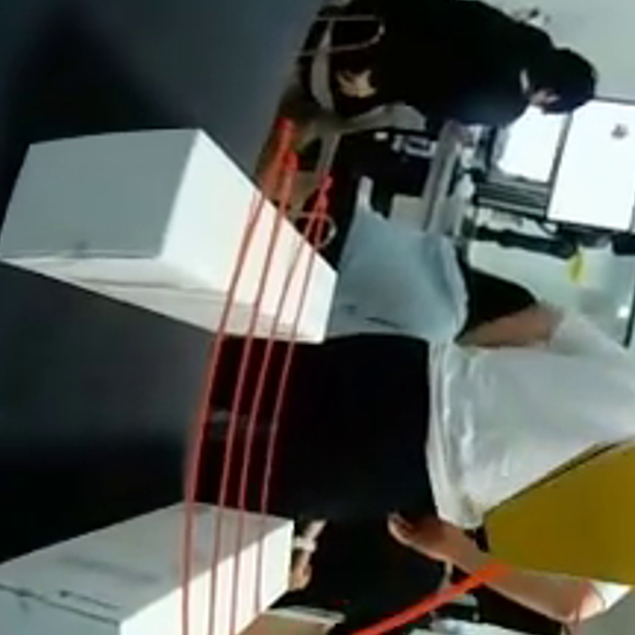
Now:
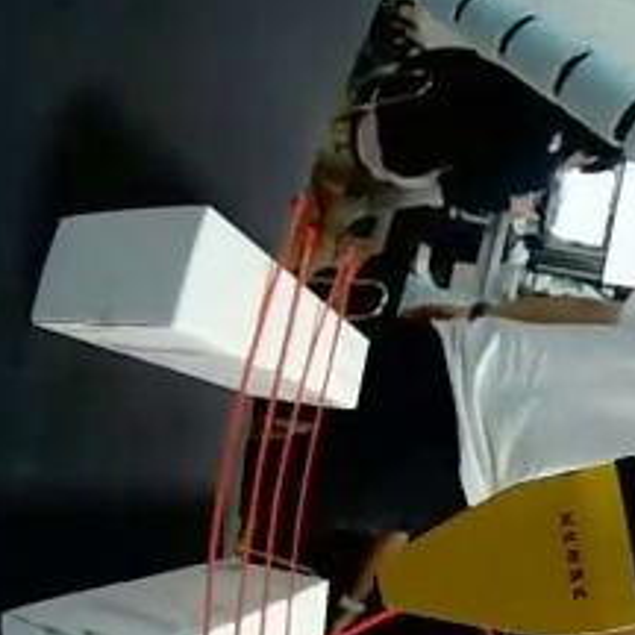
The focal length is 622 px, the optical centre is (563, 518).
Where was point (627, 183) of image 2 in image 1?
[577, 122]
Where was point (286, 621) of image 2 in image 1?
[256, 567]
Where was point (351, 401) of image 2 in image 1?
[319, 336]
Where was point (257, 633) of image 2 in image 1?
[231, 581]
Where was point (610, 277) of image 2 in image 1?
[554, 213]
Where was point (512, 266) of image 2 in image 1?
[458, 199]
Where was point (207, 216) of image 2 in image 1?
[198, 140]
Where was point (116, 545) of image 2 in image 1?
[79, 494]
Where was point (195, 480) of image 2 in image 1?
[166, 424]
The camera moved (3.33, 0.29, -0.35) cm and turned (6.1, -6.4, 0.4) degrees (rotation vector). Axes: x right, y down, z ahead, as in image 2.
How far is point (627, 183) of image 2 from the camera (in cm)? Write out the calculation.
In image 1: (577, 122)
Lens distortion: too large to triangulate
Depth ≈ 236.3 cm
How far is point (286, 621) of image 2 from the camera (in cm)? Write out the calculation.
In image 1: (256, 567)
Lens distortion: too large to triangulate
Depth ≈ 42.8 cm
